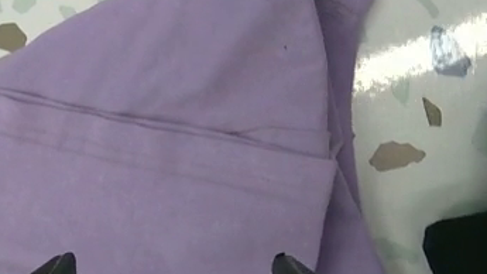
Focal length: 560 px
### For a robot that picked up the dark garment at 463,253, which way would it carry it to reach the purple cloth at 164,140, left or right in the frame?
Left

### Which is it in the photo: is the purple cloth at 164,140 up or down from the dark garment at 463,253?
Up

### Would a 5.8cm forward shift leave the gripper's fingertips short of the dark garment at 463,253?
No

